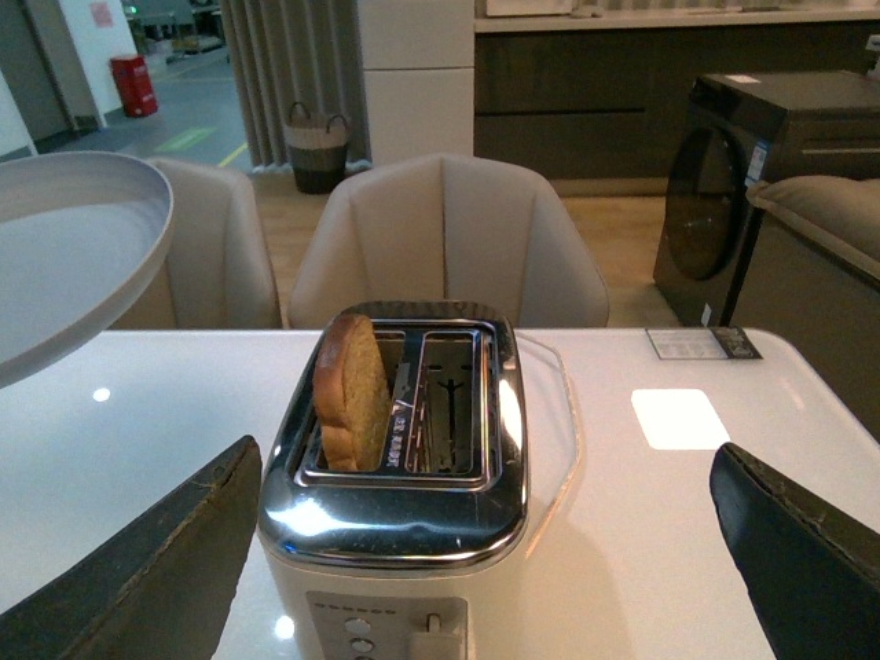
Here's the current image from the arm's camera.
What's the camera's distance to the lever near (428,633)? Report lengths in centimeters.
=> 29.0
how much to nudge the hand left or right for the lever near (428,633)
Report lengths in centimeters.
=> left: 1.5
The lever near (428,633) - up or down from the tool axis in the wrist image?
=> down
